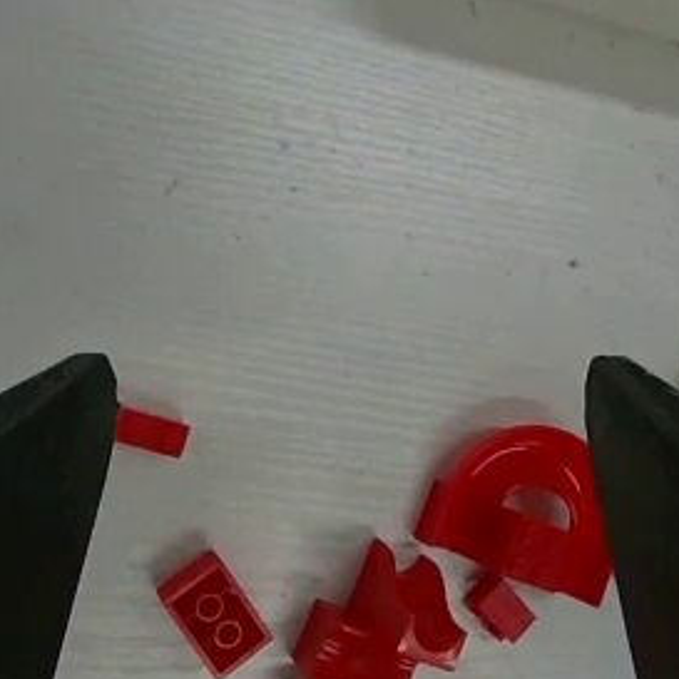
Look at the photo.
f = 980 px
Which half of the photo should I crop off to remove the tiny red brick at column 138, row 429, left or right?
Left
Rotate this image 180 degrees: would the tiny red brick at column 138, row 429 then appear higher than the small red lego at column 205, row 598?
No
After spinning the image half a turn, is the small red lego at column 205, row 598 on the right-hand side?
Yes
